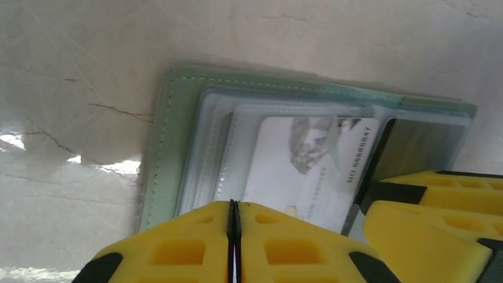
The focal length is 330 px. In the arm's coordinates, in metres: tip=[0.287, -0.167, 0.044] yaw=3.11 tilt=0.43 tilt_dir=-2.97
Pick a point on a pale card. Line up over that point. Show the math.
Pale card: pixel (304, 161)
Spot straight below the gripper: (211, 182)
Gap right in the picture ≈ 0.036 m
Gap up in the picture ≈ -0.001 m
Picture right, in the arm's axes = (cos(yaw), sin(yaw)) = (cos(3.11), sin(3.11)) = (-1.000, 0.032)
Picture up, in the arm's axes = (-sin(yaw), cos(yaw)) = (-0.032, -1.000)
Move = gap right × picture right + gap up × picture up = 0.036 × (-1.000, 0.032) + (-0.001) × (-0.032, -1.000) = (-0.036, 0.002) m
Goal = tip + move = (0.287, -0.167) + (-0.036, 0.002) = (0.251, -0.165) m
Distance to move = √((-0.036)² + 0.002²) = 0.036 m
Already lined up (within 0.02 m)? 0.036 ≥ 0.02, so no
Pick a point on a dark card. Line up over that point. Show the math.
Dark card: pixel (416, 144)
Spot straight below the gripper: (211, 182)
Gap right in the picture ≈ 0.095 m
Gap up in the picture ≈ -0.007 m, ignoring height (the point only appears above the landing spot because of the viewpoint)
Picture right, in the arm's axes = (cos(yaw), sin(yaw)) = (cos(3.11), sin(3.11)) = (-1.000, 0.032)
Picture up, in the arm's axes = (-sin(yaw), cos(yaw)) = (-0.032, -1.000)
Move = gap right × picture right + gap up × picture up = 0.095 × (-1.000, 0.032) + (-0.007) × (-0.032, -1.000) = (-0.095, 0.010) m
Goal = tip + move = (0.287, -0.167) + (-0.095, 0.010) = (0.192, -0.157) m
Distance to move = √((-0.095)² + 0.010²) = 0.096 m
Already lined up (within 0.02 m)? 0.096 ≥ 0.02, so no
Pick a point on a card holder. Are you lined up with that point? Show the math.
Card holder: pixel (164, 144)
Spot straight below the gripper: (211, 182)
Gap right in the picture ≈ -0.012 m
Gap up in the picture ≈ 0.014 m
Picture right, in the arm's axes = (cos(yaw), sin(yaw)) = (cos(3.11), sin(3.11)) = (-1.000, 0.032)
Picture up, in the arm's axes = (-sin(yaw), cos(yaw)) = (-0.032, -1.000)
Move = gap right × picture right + gap up × picture up = -0.012 × (-1.000, 0.032) + 0.014 × (-0.032, -1.000) = (0.012, -0.014) m
Goal = tip + move = (0.287, -0.167) + (0.012, -0.014) = (0.299, -0.181) m
Distance to move = √(0.012² + (-0.014)²) = 0.018 m
Lined up (within 0.02 m)? 0.018 < 0.02, so yes
